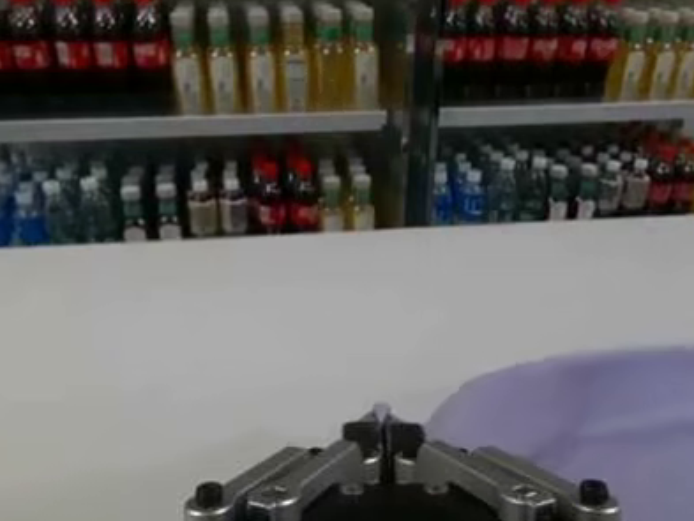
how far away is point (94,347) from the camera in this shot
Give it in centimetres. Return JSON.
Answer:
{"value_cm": 34.6}
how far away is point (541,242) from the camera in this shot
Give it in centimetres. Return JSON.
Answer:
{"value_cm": 48.9}
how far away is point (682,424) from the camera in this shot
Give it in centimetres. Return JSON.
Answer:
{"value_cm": 29.1}
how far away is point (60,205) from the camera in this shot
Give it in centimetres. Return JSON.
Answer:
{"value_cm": 120.8}
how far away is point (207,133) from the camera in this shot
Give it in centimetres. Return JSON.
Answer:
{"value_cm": 120.2}
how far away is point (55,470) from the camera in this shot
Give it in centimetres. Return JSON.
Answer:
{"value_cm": 25.9}
